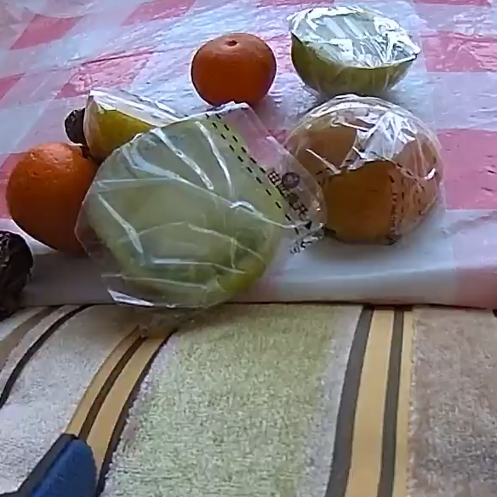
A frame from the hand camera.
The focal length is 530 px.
The width of the wrapped green fruit located at (179, 223) is 0.059 metres.
The segment joining the wrapped green fruit located at (179, 223) and the wrapped orange fruit located at (367, 168) has a length of 0.063 metres.
